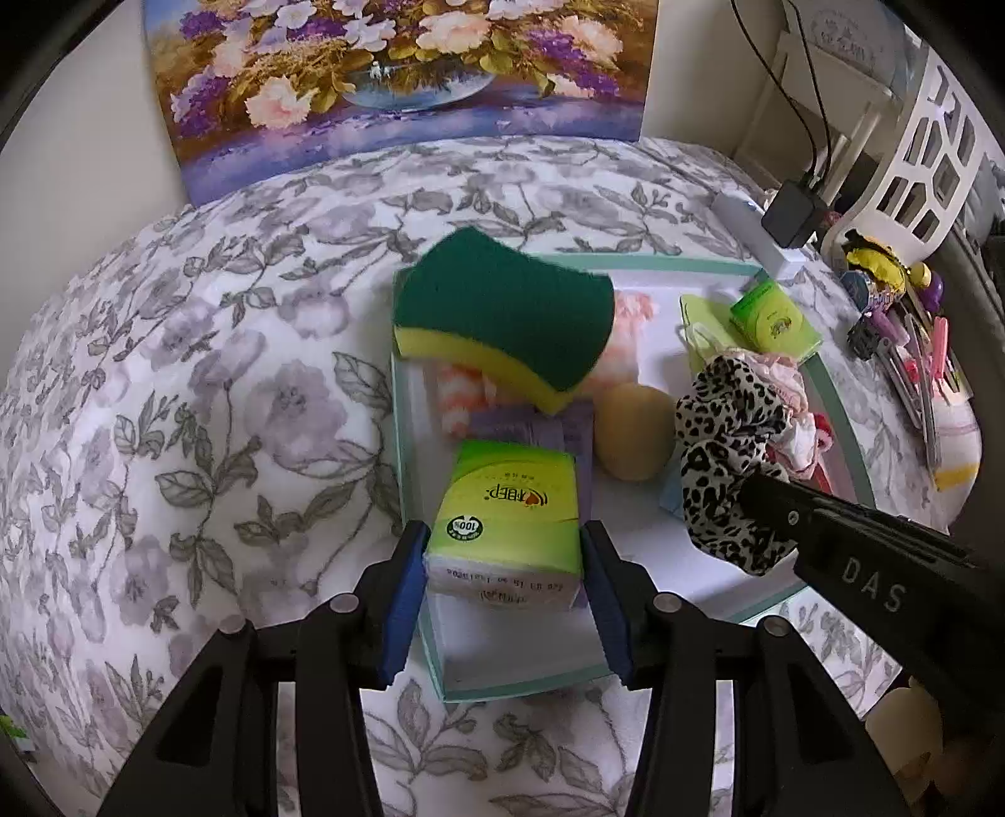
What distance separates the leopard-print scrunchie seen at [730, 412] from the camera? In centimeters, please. Depth: 13.6 cm.
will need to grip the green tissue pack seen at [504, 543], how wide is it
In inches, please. About 1.7 in.
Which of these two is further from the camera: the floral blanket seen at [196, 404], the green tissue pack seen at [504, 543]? Farther: the floral blanket
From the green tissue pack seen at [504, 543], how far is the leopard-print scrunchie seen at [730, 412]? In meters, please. About 0.104 m apart.
